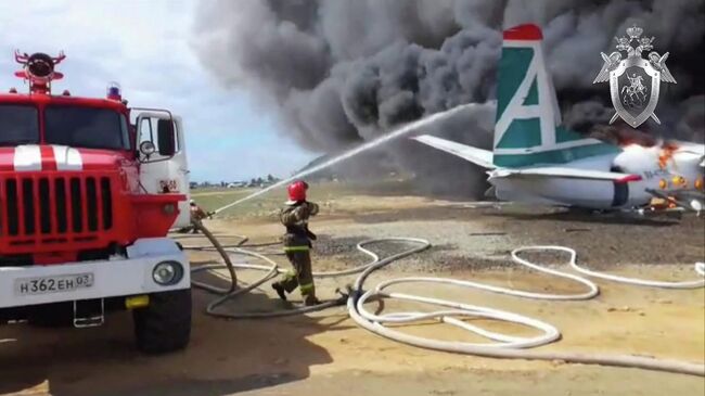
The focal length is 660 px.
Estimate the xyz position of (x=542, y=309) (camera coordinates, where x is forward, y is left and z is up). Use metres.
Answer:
(6.72, -1.94, -1.14)

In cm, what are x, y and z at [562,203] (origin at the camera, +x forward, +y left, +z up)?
(1661, -528, -14)

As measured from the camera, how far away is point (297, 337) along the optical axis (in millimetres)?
5676

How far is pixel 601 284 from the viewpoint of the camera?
802 cm

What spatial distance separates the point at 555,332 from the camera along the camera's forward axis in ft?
18.0

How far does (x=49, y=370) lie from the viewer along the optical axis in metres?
4.87

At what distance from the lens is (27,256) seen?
14.9 feet

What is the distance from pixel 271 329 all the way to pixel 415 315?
1326 millimetres

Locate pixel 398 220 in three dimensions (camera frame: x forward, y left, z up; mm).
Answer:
(16344, -1142, -564)

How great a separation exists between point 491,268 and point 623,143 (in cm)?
982

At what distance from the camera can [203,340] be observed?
561cm

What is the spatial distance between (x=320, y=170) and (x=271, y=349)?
1467 cm

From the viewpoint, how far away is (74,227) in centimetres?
458

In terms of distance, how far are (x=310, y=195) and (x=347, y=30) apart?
8477 mm

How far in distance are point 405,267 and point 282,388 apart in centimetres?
512

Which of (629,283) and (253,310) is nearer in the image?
(253,310)

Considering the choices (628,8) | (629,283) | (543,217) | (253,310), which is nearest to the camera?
(253,310)

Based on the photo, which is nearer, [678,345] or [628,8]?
[678,345]

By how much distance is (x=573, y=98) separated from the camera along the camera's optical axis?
23688 millimetres

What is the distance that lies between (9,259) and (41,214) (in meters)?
0.39

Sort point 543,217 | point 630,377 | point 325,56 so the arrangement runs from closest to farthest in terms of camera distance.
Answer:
point 630,377
point 543,217
point 325,56

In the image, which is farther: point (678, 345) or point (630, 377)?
point (678, 345)

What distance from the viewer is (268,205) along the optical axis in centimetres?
2416
